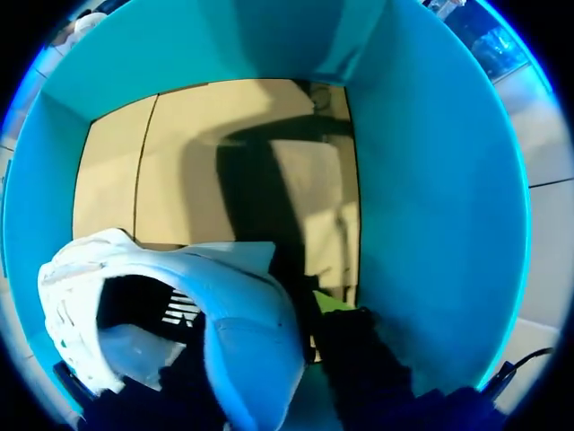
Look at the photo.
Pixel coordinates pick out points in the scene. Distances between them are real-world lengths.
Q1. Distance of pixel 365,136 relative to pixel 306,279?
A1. 5.1 inches

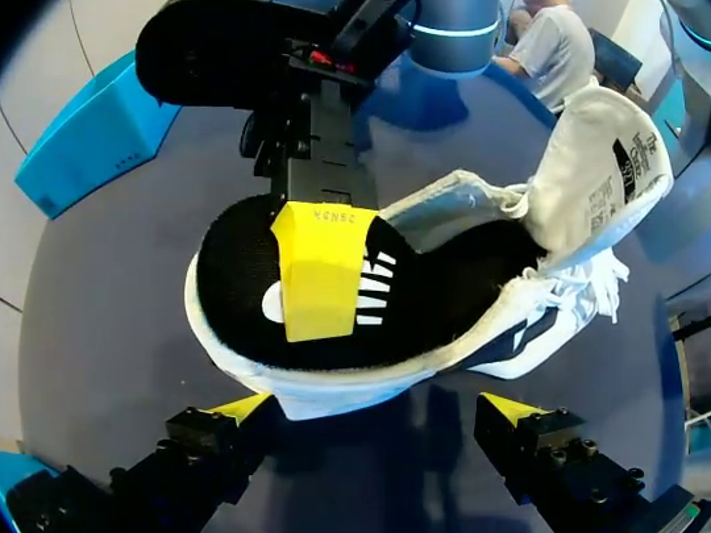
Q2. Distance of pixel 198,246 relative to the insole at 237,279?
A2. 7.4 inches

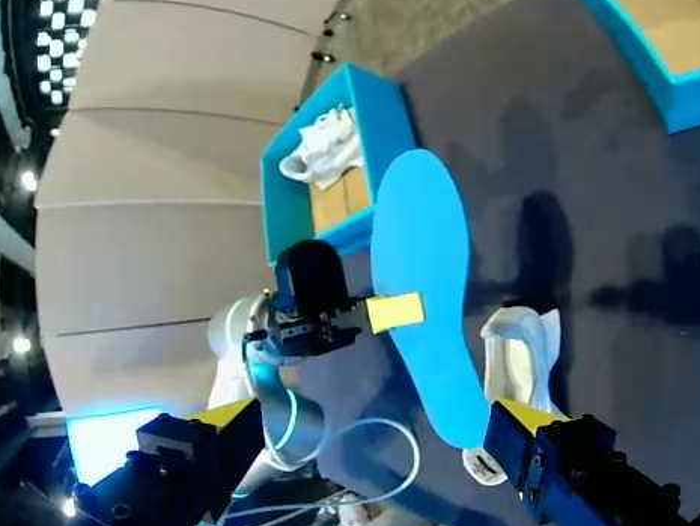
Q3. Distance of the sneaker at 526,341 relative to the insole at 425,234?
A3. 8.1 inches

